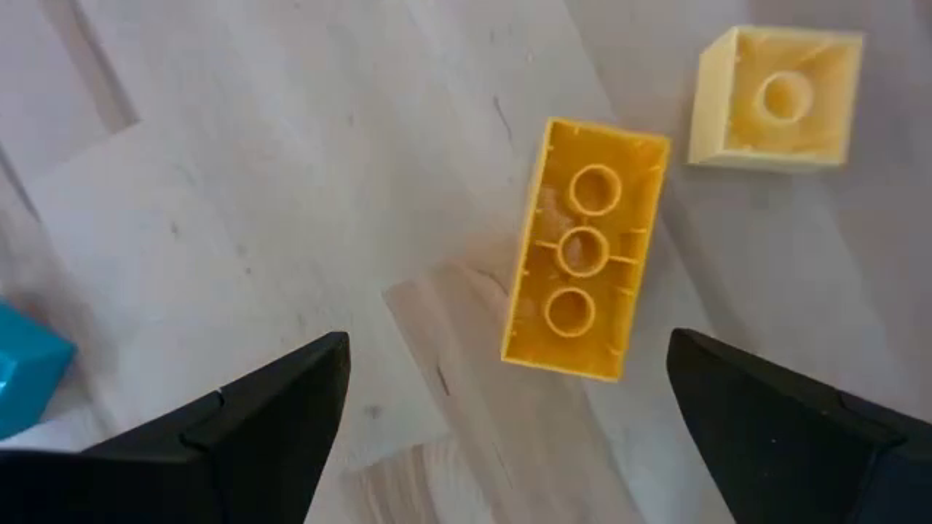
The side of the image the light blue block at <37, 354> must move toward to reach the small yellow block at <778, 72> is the right.
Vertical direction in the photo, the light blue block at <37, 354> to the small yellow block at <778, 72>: up.
